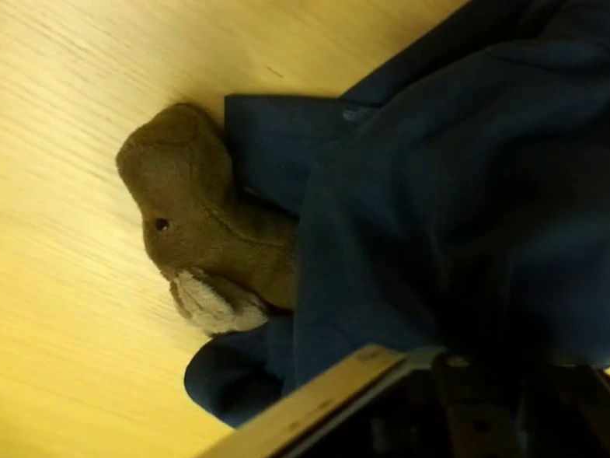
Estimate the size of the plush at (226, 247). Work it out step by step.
Actual size ≈ 10.2 cm
Edge pixels: (155, 116), (266, 321)
Apparent size = sqrt((266 - 155)^2 + (321 - 116)^2) = 233 px
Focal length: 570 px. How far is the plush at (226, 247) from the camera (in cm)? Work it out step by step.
Distance = focal length * actual size / apparent size = 570 * 10.2 / 233 = 25.0 cm
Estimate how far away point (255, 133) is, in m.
0.26
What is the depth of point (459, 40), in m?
0.24
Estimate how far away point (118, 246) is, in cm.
29.6
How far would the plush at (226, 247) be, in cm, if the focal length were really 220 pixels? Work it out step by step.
Distance = focal length * actual size / apparent size = 220 * 10.2 / 233 = 9.6 cm
